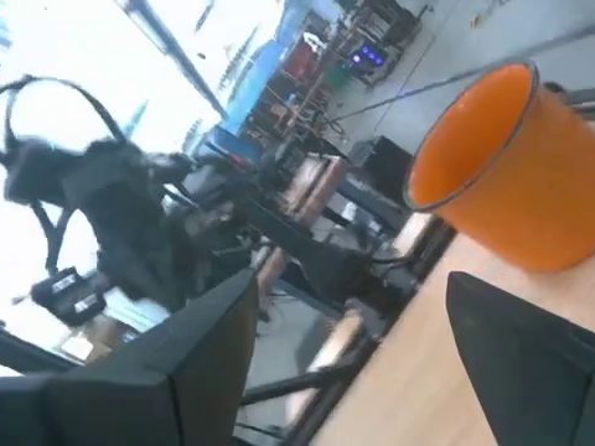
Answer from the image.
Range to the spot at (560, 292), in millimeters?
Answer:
237 millimeters
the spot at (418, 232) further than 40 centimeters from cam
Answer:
Yes
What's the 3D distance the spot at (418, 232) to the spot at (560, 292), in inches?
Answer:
20.5 inches
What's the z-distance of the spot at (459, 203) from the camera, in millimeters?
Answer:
220 millimeters
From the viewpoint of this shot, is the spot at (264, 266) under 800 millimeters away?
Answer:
No
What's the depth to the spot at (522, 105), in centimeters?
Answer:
25.4 centimeters
